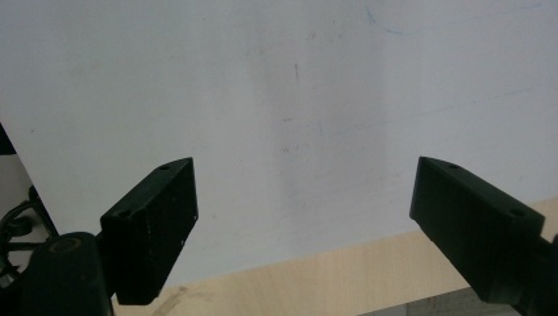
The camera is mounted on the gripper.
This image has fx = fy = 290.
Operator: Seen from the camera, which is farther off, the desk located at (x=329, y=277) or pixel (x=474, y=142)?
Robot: the desk located at (x=329, y=277)
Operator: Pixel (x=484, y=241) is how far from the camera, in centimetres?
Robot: 7.0 cm
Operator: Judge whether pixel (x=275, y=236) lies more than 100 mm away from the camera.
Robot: yep
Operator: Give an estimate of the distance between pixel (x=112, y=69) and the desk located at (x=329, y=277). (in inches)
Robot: 11.8 in
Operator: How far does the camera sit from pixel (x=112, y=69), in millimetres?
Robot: 219 mm
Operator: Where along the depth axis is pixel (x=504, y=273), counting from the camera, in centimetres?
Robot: 6.7 cm
